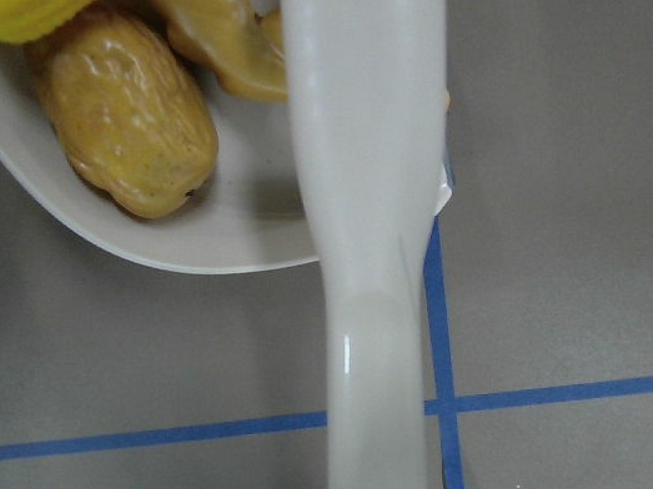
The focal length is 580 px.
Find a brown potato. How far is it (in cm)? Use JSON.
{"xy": [126, 110], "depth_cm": 22.0}
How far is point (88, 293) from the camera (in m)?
0.32
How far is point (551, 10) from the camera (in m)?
0.26
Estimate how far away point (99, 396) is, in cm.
33.6
